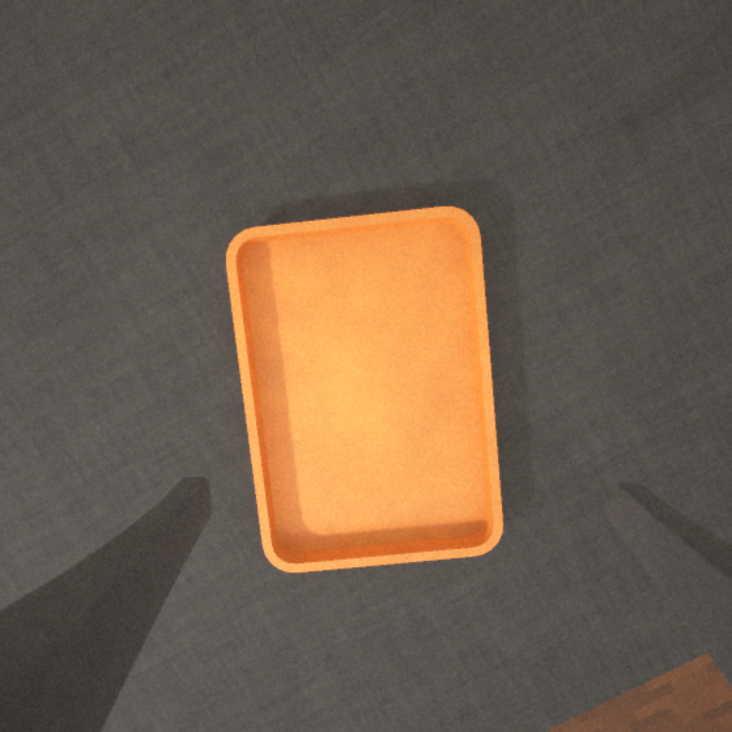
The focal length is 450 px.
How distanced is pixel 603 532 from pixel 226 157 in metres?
0.279

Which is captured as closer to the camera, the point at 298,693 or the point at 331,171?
the point at 331,171

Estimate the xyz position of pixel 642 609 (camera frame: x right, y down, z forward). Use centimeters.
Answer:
(15.2, 13.4, 24.6)

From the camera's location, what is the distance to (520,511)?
0.792 feet

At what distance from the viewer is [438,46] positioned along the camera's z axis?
8.67 inches

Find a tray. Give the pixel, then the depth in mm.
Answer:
[367, 388], 233 mm

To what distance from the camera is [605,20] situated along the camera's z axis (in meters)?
0.218

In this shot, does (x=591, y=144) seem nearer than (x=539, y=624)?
Yes

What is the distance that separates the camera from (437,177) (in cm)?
22.6

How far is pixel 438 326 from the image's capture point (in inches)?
9.04

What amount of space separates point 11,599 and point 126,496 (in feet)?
0.296

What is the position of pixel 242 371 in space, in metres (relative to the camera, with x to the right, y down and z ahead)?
(-0.061, 0.003, 0.221)

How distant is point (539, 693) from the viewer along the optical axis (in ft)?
0.823

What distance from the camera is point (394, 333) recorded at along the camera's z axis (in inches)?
9.07

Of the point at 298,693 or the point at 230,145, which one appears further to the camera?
the point at 298,693

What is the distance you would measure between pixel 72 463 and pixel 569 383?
26.9 cm

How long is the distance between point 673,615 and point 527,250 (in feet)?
0.704

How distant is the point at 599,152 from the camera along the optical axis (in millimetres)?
224
